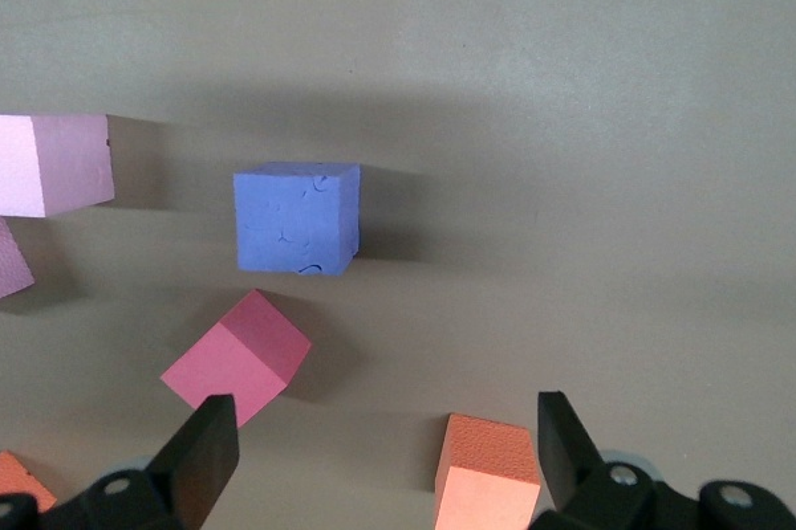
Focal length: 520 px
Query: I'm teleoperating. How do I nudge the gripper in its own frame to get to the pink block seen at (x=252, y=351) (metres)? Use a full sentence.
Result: Measured from the fingertips in gripper coordinates, the pink block seen at (x=252, y=351) lies 0.093 metres left, 0.044 metres down and 0.152 metres forward.
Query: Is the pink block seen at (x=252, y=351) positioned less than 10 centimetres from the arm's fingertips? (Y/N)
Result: N
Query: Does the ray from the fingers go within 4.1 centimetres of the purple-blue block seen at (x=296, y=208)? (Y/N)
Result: N
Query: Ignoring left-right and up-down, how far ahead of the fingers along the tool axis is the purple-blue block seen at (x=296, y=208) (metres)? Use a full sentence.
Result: Moving straight along its axis, the tool tip reaches the level of the purple-blue block seen at (x=296, y=208) after 0.138 metres.
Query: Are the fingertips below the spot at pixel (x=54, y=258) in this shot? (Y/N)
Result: Y.
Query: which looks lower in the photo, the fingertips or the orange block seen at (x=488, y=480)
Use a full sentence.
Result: In the photo, the orange block seen at (x=488, y=480) appears lower than the fingertips.
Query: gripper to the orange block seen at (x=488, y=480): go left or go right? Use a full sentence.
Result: Aligning the TCP with the orange block seen at (x=488, y=480) requires a shift to the right.
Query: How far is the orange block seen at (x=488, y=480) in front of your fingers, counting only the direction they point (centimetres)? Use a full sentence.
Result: For the fingertips to be even with the orange block seen at (x=488, y=480), the arm must advance 14.8 centimetres.
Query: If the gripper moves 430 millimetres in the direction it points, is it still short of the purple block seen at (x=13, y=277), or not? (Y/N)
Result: N
